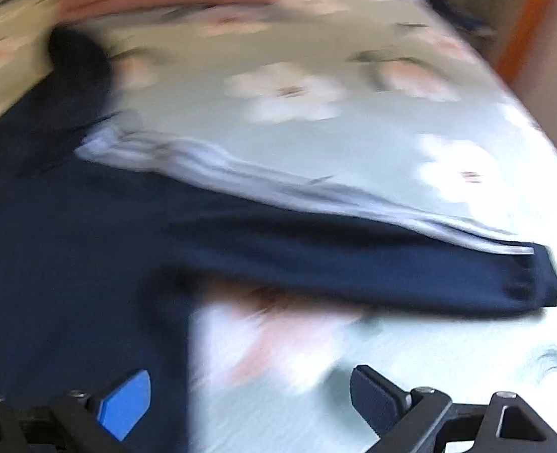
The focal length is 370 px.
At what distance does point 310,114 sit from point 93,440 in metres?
0.58

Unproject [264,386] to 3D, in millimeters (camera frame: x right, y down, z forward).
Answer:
(-12, 146, 321)

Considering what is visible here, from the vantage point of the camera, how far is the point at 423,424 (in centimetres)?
7.0

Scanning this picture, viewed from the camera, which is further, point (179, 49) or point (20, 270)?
point (179, 49)

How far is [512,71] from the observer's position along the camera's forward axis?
4.396 ft

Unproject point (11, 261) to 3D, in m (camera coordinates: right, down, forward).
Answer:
(-0.307, 0.030, 0.351)

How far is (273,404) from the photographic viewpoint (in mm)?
311

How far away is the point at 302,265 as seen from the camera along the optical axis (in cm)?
39.8

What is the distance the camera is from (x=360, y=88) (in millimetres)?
661

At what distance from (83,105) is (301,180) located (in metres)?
0.34

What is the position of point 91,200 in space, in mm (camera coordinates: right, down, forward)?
(-225, -37, 414)

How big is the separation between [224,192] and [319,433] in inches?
11.47

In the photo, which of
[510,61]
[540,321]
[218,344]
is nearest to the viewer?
[218,344]

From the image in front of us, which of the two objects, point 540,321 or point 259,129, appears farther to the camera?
point 259,129

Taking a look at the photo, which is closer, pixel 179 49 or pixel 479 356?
pixel 479 356

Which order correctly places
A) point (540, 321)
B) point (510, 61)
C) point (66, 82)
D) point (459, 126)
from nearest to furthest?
point (540, 321)
point (66, 82)
point (459, 126)
point (510, 61)

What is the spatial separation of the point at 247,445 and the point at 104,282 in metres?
0.21

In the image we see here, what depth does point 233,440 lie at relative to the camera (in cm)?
28.5

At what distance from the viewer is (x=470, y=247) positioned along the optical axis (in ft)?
1.47

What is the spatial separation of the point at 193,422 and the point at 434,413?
0.892 feet

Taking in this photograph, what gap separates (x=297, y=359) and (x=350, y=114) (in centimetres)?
42.0

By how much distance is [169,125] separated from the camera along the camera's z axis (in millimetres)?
530

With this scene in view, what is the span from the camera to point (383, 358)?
0.35 m
